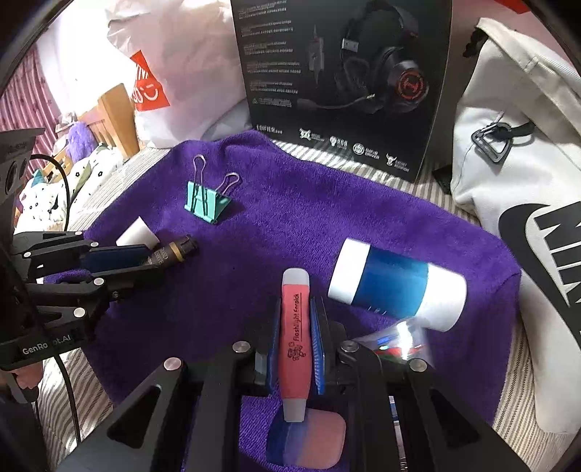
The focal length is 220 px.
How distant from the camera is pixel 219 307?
0.14m

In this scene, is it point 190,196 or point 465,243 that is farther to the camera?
point 190,196

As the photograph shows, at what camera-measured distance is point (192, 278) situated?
5.82 inches

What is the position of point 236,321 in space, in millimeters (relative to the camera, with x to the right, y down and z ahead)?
(-36, 45, 129)

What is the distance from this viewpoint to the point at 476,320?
101mm

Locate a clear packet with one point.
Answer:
(396, 340)

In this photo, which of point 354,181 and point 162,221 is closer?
point 354,181

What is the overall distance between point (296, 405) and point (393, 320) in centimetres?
7.5

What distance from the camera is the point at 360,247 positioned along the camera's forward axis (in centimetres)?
11.2

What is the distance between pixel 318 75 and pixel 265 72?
62 millimetres

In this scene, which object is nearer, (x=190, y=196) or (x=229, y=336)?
(x=229, y=336)

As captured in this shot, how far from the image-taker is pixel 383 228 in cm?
14.8

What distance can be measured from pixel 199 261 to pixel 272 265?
0.06m

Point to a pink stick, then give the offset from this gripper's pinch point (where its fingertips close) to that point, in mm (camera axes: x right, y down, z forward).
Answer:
[296, 341], offset (-1, 9, -29)

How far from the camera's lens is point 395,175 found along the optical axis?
202 mm

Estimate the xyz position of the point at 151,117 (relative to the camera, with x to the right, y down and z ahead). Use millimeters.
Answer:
(-188, -170, 212)

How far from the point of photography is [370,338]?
9.4cm

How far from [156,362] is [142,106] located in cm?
28.8

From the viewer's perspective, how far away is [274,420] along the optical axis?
89 millimetres
